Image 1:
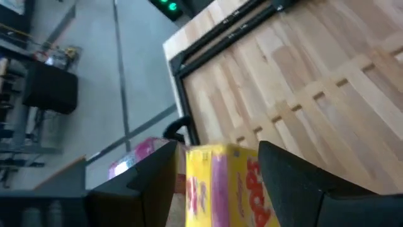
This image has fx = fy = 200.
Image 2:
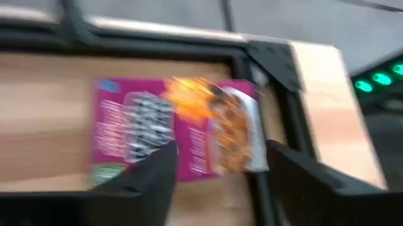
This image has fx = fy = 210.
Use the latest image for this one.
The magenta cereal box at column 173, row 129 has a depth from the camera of 5.4 inches.
